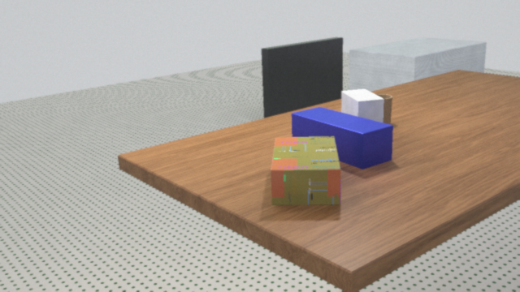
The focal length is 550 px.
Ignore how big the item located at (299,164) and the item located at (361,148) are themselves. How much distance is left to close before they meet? about 2.4 cm
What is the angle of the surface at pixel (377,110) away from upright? about 0 degrees
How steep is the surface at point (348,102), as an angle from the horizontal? about 90 degrees
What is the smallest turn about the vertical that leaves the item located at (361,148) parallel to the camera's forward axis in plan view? about 35 degrees
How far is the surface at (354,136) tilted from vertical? about 1 degree
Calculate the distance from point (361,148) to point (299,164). about 15.6 cm
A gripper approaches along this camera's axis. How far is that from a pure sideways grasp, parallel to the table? about 18 degrees
